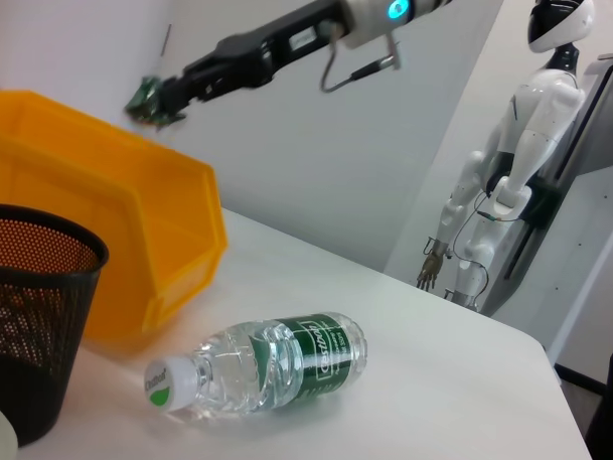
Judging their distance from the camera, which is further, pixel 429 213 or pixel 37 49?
pixel 429 213

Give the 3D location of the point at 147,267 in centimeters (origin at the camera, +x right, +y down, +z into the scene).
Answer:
(-10.3, 2.4, 39.5)

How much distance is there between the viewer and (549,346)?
2.10m

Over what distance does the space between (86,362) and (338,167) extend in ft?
1.65

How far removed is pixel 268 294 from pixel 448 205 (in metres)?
1.99

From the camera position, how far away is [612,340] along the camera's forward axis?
2.84 meters

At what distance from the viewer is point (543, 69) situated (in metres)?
2.01

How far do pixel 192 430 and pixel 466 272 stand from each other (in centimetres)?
162.9

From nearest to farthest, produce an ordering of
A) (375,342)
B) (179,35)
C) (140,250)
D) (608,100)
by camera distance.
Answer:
1. (140,250)
2. (375,342)
3. (179,35)
4. (608,100)

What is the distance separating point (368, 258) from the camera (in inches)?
34.11

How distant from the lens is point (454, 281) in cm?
196.4

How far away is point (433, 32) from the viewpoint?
2.553 feet

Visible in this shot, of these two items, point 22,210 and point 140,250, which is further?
point 140,250

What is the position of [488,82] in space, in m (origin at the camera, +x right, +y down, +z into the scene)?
(0.763, -0.621, 2.605)

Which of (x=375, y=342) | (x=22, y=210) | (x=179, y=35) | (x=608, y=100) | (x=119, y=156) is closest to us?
(x=22, y=210)

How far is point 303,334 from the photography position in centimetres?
42.7

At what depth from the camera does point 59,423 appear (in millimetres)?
350

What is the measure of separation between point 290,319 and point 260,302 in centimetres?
16.0

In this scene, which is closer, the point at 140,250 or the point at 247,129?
the point at 140,250

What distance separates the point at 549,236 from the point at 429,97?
139.1 centimetres

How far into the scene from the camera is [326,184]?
0.85m

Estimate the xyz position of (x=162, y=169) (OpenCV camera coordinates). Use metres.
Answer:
(-0.121, -0.051, 0.517)

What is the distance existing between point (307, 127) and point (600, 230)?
148.4 cm
